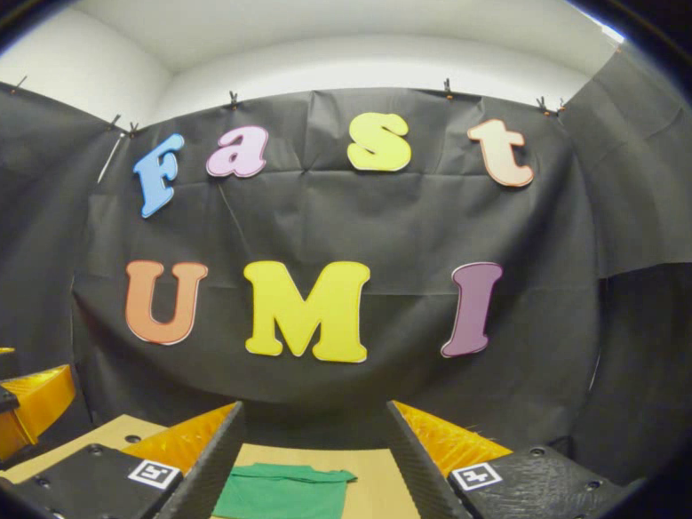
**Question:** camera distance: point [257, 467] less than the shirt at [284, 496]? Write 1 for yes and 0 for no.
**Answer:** 0

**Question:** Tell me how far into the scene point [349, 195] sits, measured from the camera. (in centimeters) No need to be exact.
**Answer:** 85 cm

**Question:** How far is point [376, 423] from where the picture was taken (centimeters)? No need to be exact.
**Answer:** 73 cm

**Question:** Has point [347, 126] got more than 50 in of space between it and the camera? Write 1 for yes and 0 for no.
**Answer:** 0

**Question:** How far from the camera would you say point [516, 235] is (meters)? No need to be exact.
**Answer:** 0.77 m

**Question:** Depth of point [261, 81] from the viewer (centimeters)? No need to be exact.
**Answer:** 126 cm

